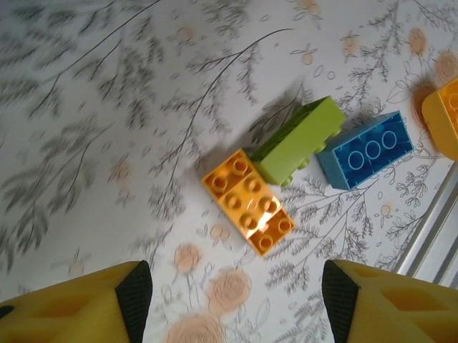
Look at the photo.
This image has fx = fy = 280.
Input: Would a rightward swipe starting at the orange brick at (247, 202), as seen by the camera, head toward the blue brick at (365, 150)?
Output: yes
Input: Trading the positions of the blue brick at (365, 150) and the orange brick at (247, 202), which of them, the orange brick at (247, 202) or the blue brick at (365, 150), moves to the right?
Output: the orange brick
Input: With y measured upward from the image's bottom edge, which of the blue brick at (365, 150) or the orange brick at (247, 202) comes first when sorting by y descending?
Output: the blue brick
